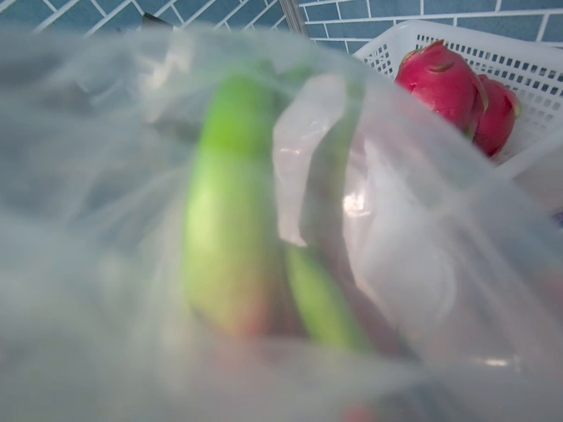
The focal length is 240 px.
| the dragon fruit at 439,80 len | 4.1 inches |
